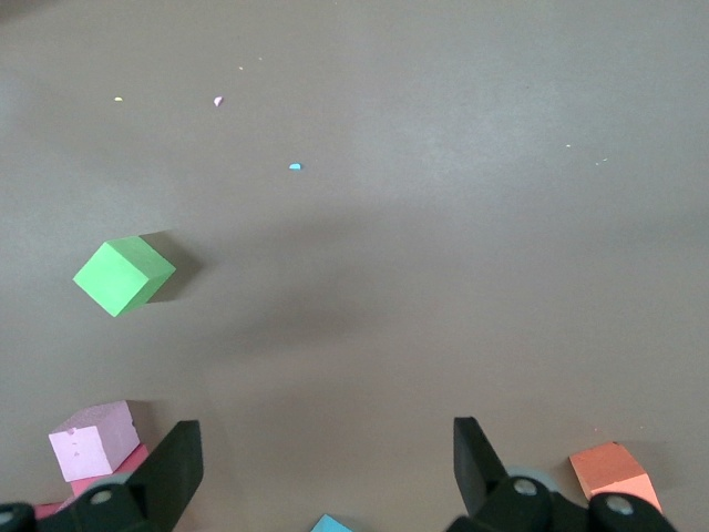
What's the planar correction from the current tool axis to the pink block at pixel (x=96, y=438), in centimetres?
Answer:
Just 28.0cm left and 16.8cm down.
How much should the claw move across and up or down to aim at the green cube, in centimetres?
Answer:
Translate 22.3cm left and 2.4cm up.
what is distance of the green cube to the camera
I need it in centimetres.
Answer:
The green cube sits about 43.8cm away.
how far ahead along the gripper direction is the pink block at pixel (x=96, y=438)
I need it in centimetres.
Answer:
30.1cm along the approach axis.
